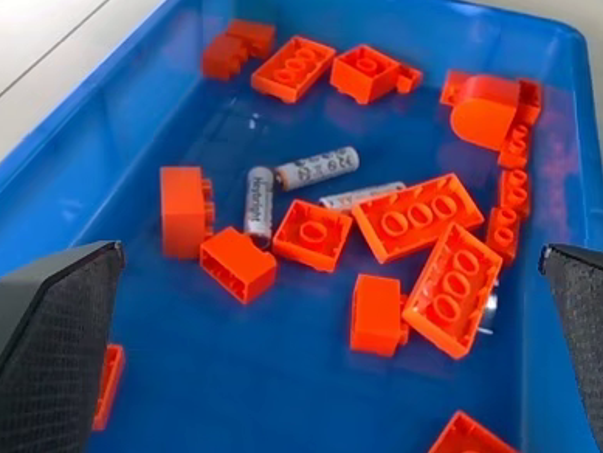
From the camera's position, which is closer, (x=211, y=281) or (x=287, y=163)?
(x=211, y=281)

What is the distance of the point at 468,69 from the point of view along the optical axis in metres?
0.39

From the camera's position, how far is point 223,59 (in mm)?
365

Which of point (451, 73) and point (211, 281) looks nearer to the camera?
point (211, 281)

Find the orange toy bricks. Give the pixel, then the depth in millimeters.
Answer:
[425, 216], 294 millimeters

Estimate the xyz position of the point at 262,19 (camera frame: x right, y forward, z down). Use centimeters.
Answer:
(-2.6, 39.8, -13.6)

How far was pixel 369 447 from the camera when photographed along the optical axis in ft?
0.73

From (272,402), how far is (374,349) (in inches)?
1.84

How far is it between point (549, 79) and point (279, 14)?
6.72 inches

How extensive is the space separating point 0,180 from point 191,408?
108mm

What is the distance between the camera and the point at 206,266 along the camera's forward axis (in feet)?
0.87

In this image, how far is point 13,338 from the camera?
0.07 meters

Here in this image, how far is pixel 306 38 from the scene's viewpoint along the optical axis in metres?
0.40

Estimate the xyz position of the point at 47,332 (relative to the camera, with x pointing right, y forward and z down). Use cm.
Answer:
(-3.0, 7.2, 1.3)

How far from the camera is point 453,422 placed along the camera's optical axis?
0.22 m

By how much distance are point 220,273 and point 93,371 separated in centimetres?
17.5

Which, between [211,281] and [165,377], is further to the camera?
[211,281]

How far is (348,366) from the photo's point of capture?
0.799 ft
